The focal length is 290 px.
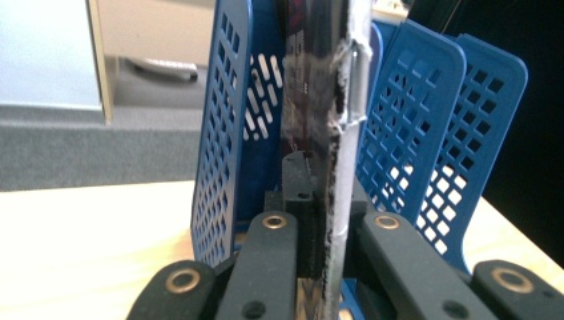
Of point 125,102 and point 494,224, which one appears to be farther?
point 125,102

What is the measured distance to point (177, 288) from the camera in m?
0.057

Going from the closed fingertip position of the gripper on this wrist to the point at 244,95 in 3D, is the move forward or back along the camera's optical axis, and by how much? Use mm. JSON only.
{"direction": "forward", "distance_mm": 42}

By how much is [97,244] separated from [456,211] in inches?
15.12

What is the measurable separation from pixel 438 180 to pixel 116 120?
4.663ft

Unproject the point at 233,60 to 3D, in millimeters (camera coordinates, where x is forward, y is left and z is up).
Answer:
(168, 28, 58)

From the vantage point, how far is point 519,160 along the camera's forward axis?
1.134 metres

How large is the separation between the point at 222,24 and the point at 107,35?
1.213 m

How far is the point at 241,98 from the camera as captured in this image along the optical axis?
0.507 feet

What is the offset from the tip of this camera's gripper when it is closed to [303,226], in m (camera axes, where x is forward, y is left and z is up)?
(-0.030, 0.004, -0.012)

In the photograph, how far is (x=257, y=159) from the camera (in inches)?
12.22

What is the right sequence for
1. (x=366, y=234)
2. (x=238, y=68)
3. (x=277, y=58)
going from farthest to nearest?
(x=277, y=58) > (x=238, y=68) > (x=366, y=234)

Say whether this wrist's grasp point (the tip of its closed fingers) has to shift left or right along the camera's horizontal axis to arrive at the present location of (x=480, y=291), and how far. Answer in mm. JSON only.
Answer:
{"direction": "right", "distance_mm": 30}

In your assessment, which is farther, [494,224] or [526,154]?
[526,154]

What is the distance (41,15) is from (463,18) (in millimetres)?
1704

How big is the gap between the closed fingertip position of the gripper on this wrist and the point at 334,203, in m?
0.047

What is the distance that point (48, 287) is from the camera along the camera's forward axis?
0.860ft

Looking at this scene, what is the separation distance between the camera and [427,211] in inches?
13.27

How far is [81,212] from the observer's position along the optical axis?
0.327 m

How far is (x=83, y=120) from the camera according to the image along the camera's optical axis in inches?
50.79

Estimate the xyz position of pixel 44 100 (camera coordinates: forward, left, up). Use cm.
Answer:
(120.9, 100.1, 24.9)

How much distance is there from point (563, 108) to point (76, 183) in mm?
1772

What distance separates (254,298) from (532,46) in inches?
58.85

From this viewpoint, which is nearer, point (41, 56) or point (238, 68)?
point (238, 68)

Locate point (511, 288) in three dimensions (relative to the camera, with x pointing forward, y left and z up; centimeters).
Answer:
(5.5, -4.4, -2.5)

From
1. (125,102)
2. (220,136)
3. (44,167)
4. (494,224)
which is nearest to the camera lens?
(220,136)

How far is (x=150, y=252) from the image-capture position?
313 mm
